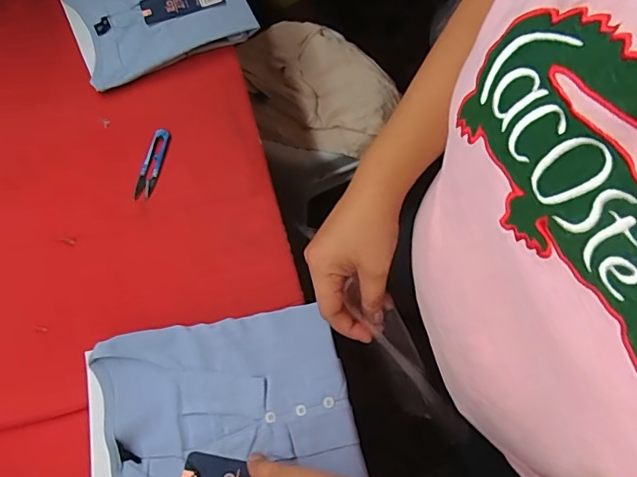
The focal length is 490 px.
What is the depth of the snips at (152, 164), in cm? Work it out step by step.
Opposite edges: (163, 128), (139, 199)
Real size: about 9.8 cm
Apparent size = sqrt((163 - 139)^2 + (199 - 128)^2) = 75 px
Distance = focal length * real size / apparent size = 490 * 9.8 / 75 = 64.0 cm
